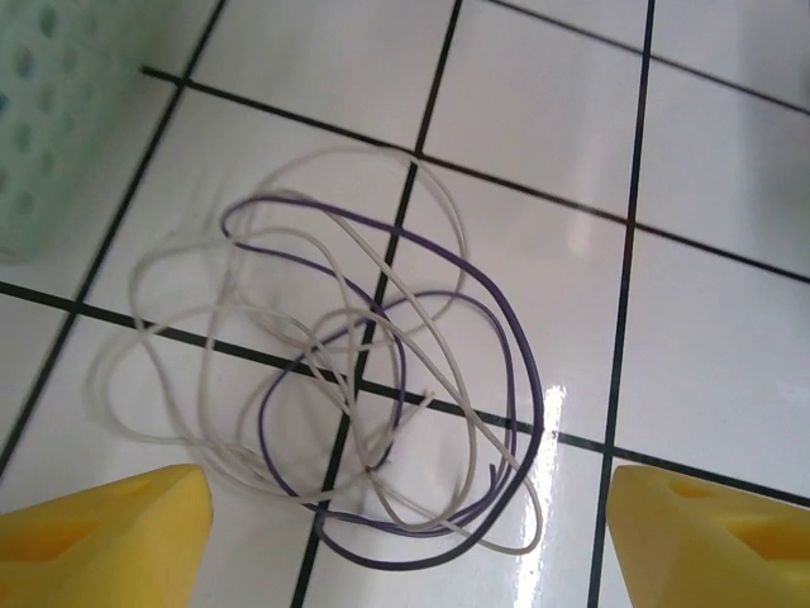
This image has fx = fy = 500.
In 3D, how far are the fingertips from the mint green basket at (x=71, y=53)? about 164mm
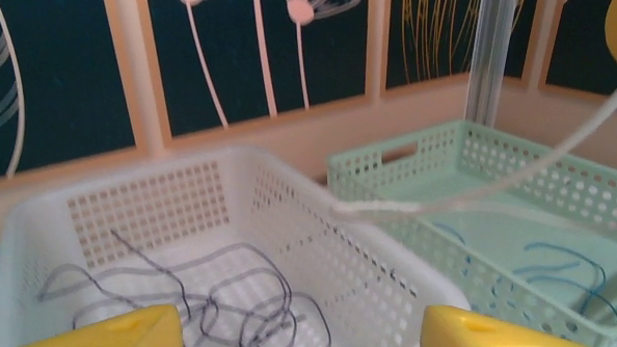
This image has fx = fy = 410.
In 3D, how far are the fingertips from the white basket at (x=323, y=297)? about 300mm
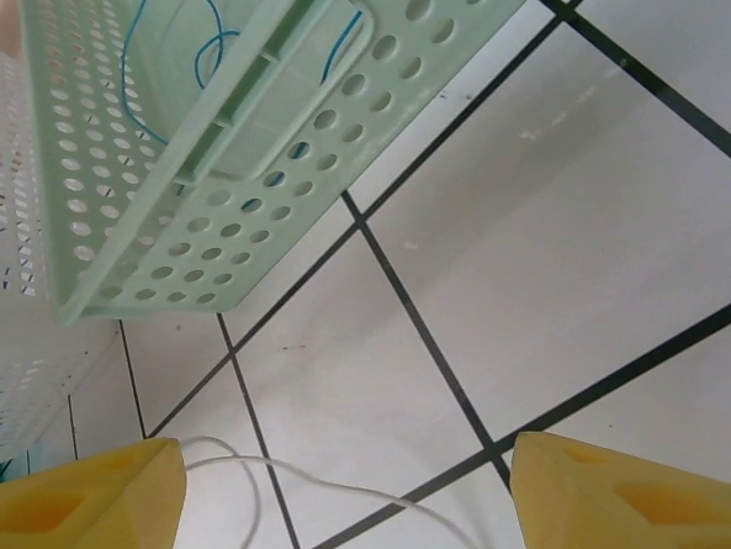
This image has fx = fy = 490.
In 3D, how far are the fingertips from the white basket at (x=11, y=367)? about 276mm
